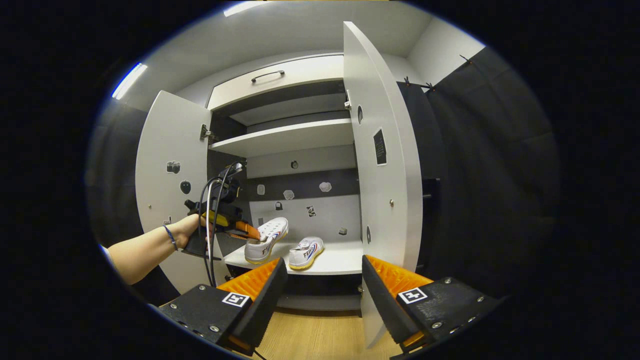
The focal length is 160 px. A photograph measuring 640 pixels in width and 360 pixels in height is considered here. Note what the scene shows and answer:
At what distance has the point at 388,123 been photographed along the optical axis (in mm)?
132

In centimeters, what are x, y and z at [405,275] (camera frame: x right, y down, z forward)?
(6.5, 8.0, 9.2)

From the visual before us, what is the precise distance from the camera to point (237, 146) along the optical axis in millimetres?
496

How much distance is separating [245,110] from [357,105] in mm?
467

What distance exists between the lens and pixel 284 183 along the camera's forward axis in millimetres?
699

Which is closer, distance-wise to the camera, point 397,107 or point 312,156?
point 397,107

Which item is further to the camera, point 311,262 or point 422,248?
point 422,248

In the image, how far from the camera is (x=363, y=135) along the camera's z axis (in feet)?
0.868

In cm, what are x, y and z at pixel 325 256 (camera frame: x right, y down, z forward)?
(1.2, 27.3, 48.0)

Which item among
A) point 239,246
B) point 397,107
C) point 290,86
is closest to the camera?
point 397,107

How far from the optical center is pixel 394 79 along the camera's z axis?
0.114 metres

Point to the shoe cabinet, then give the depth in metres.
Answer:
(280, 137), 0.470 metres

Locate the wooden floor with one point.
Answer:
(310, 335)

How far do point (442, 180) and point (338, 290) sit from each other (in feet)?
2.756

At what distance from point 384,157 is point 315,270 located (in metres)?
0.389

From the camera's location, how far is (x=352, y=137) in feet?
1.756

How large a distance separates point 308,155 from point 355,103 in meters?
0.422

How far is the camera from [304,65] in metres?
0.392

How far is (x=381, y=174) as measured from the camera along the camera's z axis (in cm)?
18.4
